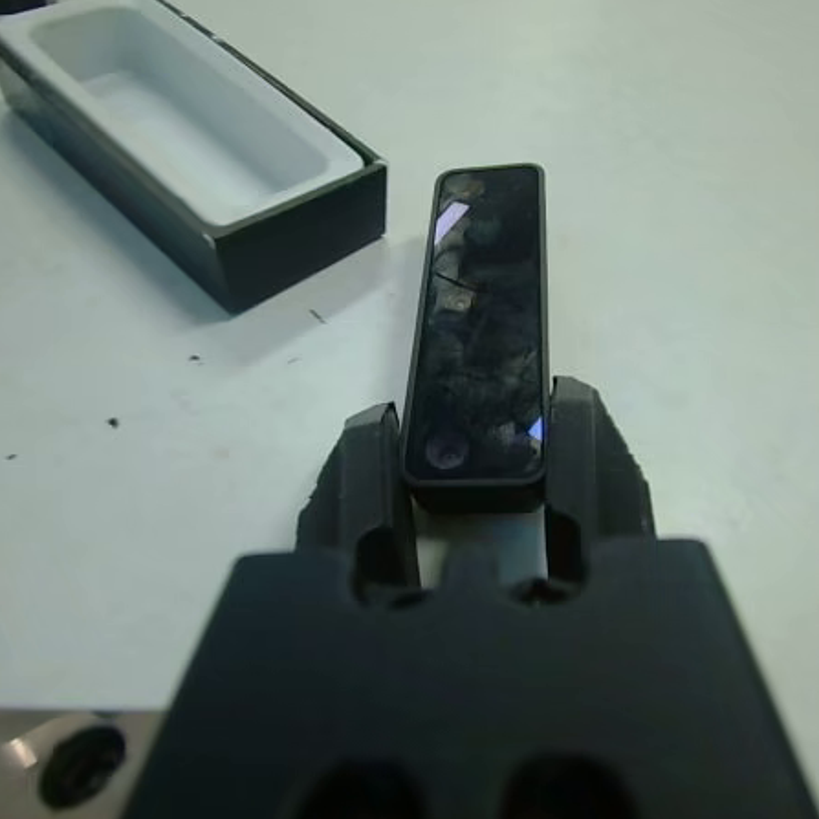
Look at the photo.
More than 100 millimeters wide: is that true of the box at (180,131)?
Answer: No
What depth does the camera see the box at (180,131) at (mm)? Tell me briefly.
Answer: The camera is separated from the box at (180,131) by 148 millimeters.
